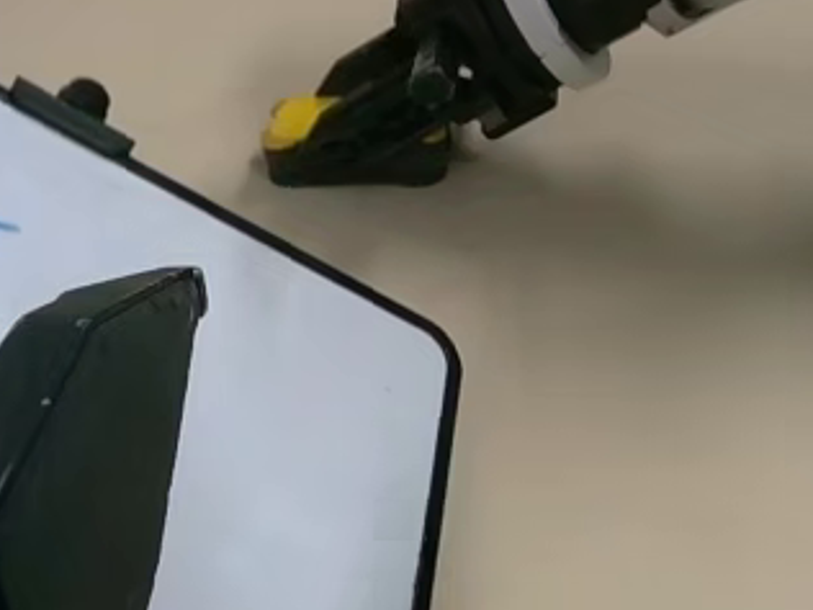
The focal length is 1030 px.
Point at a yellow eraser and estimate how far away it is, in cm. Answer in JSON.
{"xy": [297, 114], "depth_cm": 39.3}
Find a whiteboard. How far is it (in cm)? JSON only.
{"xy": [328, 495], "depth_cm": 23.8}
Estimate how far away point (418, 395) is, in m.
0.274
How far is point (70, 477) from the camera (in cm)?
6.9
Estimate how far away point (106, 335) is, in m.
0.077
